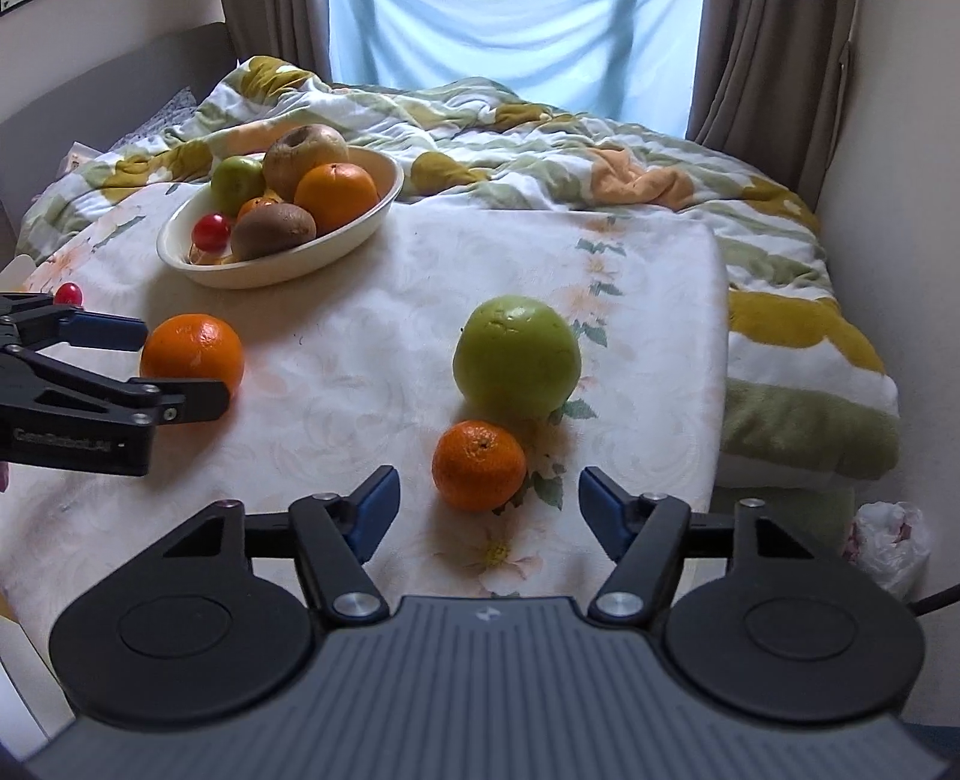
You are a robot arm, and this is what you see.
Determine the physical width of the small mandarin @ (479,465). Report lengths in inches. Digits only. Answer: 1.4
